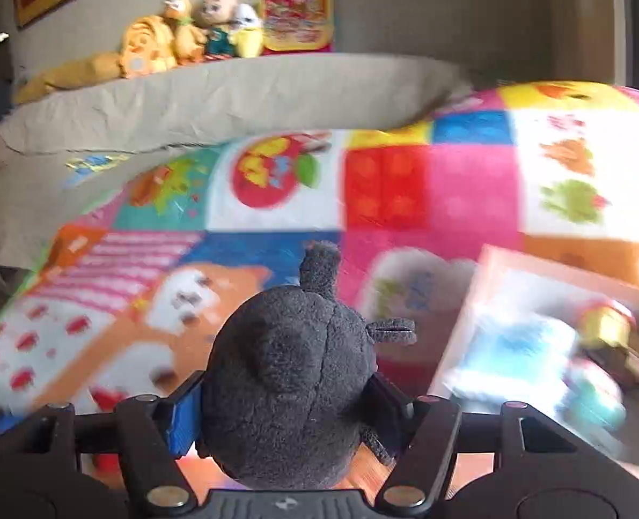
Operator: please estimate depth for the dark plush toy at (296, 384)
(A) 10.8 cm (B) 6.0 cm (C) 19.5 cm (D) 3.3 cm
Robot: (A)
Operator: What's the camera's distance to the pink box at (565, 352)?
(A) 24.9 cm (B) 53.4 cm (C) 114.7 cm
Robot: (A)
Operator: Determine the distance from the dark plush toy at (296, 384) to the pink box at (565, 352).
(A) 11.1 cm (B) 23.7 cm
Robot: (B)
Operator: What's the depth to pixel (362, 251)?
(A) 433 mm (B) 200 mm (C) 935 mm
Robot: (A)
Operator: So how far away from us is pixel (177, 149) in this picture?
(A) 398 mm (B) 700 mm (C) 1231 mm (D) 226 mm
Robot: (C)
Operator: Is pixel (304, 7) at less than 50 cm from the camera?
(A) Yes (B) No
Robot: (B)
